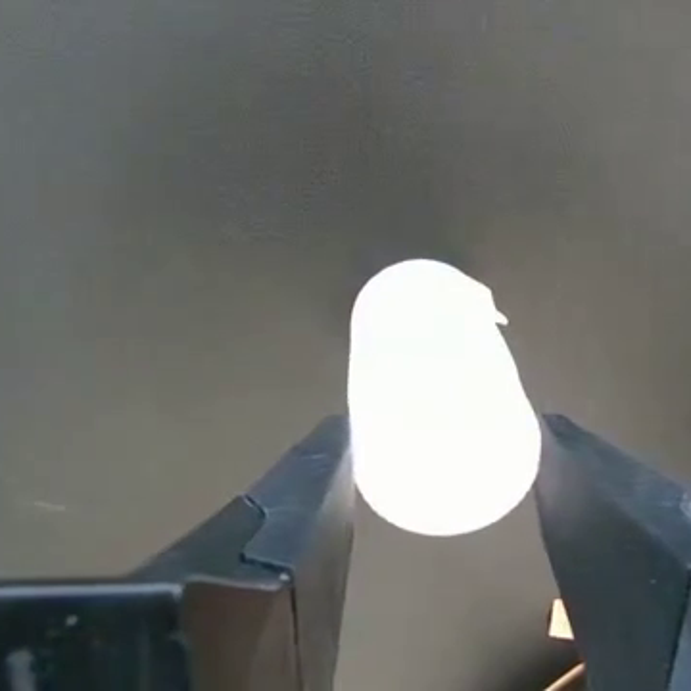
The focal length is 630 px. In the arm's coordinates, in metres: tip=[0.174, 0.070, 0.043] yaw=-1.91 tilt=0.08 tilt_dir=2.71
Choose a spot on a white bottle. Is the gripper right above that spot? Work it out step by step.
White bottle: at (442, 402)
Where the gripper would land: (462, 453)
Error right in the image ≈ -0.004 m
Error up in the image ≈ 0.015 m
Image right, in the arm's axes = (cos(yaw), sin(yaw)) = (cos(-1.91), sin(-1.91)) = (-0.333, -0.943)
Image up, in the arm's axes = (-sin(yaw), cos(yaw)) = (0.943, -0.333)
Move = error right * image right + error up * image up = -0.004 * (-0.333, -0.943) + 0.015 * (0.943, -0.333) = (0.015, -0.001) m
Goal = tip + move = (0.174, 0.070) + (0.015, -0.001) = (0.189, 0.069) m
Distance to move = sqrt(0.015^2 + (-0.001)^2) = 0.015 m
Lined up (within 0.02 m)? 0.015 < 0.02, so yes
